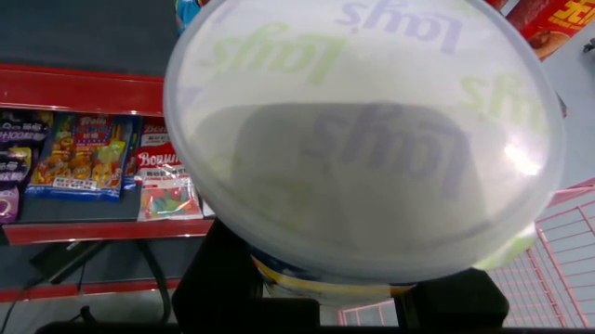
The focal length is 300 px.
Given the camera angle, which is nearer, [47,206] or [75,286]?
[47,206]

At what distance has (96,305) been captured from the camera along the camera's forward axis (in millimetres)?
906

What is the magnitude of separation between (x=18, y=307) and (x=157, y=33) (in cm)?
98.7

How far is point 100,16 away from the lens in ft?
1.07

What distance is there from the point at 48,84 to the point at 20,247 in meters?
0.88

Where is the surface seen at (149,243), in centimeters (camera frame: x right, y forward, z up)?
(-47.0, 97.8, -25.1)

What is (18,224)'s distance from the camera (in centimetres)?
58.1

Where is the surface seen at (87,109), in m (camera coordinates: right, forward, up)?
(-0.205, 0.301, 0.056)

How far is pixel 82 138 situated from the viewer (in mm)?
649

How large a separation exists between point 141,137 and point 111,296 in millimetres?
551

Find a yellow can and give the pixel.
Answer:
(316,284)

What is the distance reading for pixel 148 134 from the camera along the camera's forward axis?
70.8 cm

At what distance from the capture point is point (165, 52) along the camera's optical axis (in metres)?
0.32

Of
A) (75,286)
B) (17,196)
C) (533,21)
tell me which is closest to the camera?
(533,21)

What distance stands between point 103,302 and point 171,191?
541mm

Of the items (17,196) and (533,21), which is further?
(17,196)

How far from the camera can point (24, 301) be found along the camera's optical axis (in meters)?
0.87

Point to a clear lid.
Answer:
(363, 130)

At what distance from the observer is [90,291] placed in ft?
2.95
